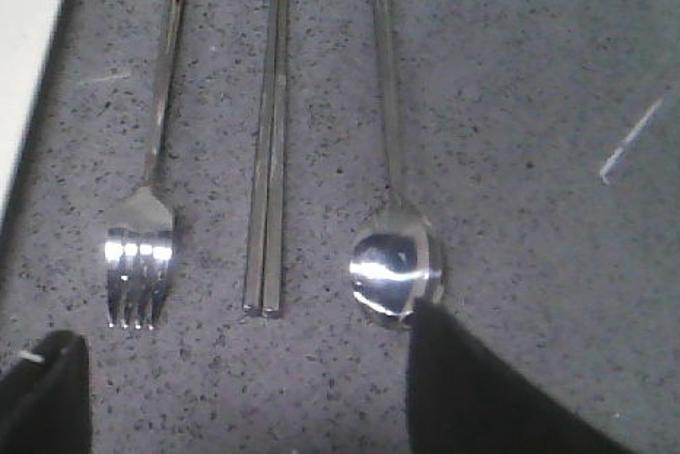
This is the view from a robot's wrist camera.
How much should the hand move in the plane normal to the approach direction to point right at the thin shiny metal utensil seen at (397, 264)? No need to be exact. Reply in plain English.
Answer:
The alignment correction needed for the thin shiny metal utensil seen at (397, 264) in gripper coordinates is 6 cm right and 5 cm down.
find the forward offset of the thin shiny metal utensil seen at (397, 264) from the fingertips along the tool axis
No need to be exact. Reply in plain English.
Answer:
The approach-axis offset between the TCP and the thin shiny metal utensil seen at (397, 264) is 15 cm.
